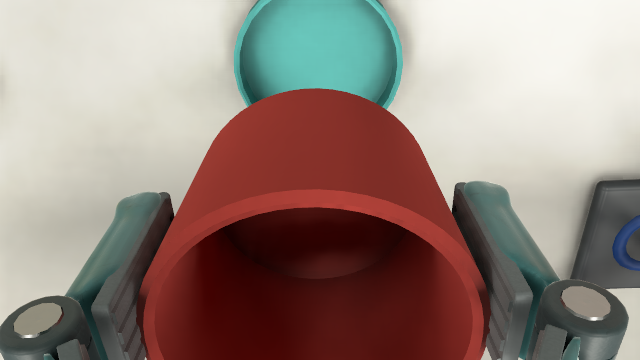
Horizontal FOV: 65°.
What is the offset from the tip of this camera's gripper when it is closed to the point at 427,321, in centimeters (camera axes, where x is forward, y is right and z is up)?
(0.5, 3.2, -2.4)

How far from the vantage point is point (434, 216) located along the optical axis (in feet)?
0.335

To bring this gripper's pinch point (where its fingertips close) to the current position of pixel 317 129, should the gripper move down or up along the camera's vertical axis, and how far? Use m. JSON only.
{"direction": "up", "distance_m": 0.028}

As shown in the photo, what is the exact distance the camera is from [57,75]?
0.935 ft

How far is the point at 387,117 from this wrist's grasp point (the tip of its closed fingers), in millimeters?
41

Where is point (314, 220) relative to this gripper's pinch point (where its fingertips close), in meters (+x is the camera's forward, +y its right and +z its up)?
(0.034, 0.000, 0.002)

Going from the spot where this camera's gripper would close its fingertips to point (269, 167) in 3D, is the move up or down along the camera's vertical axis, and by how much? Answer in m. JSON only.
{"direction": "up", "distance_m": 0.018}

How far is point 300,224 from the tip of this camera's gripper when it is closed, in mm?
35

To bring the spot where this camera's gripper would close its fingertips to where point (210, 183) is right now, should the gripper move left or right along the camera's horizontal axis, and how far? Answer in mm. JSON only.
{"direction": "left", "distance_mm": 23}

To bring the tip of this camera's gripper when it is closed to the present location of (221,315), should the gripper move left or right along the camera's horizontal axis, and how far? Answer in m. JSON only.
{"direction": "left", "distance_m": 0.028}

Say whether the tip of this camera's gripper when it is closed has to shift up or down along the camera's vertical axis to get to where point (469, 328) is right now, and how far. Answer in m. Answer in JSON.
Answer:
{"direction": "down", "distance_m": 0.018}

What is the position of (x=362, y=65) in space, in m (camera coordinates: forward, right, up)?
(0.280, 0.024, 0.064)

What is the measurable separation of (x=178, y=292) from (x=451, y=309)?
0.232 ft

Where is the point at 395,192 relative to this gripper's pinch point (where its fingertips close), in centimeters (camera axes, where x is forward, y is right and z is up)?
(-3.5, 1.7, 1.3)

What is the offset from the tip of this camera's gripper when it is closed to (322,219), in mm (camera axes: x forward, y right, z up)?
(34, 3, 2)

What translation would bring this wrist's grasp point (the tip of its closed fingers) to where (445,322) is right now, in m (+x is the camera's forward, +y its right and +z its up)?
(-0.004, 0.035, -0.022)

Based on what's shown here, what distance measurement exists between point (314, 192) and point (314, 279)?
94 mm

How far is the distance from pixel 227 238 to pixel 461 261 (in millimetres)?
93

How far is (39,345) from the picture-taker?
0.089m

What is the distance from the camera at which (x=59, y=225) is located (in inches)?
13.26
